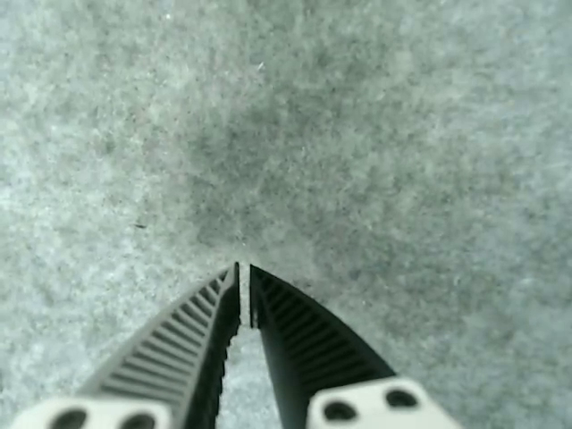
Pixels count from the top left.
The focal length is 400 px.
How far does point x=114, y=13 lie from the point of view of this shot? 12.3cm
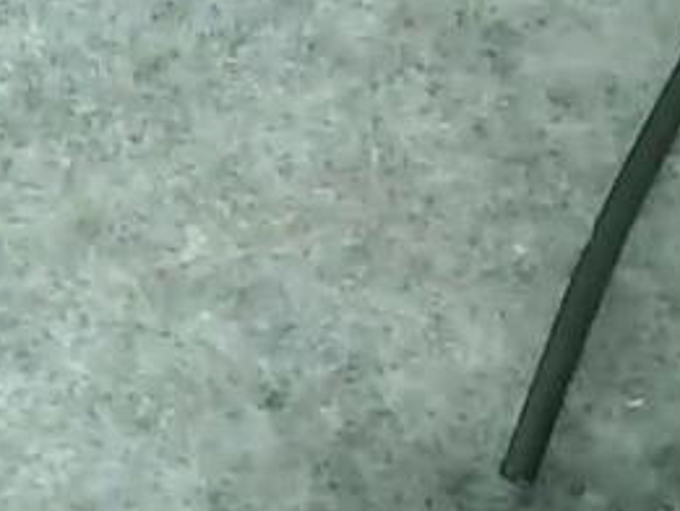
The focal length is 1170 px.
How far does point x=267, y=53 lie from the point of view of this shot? 20.1cm
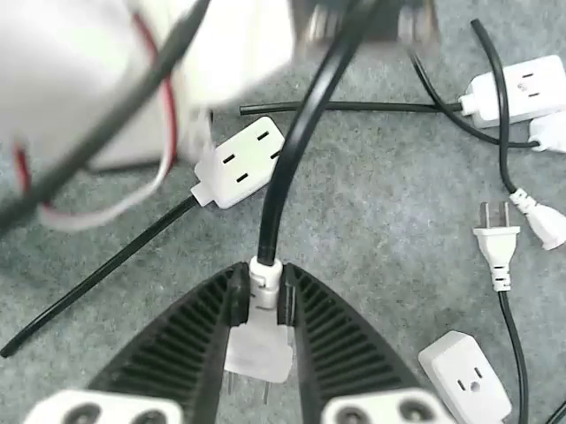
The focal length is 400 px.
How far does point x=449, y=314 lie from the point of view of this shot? 24.0cm
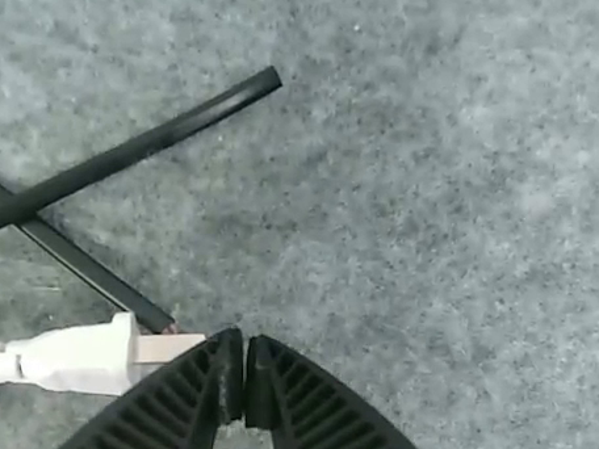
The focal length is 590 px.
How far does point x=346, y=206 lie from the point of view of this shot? 14.5cm
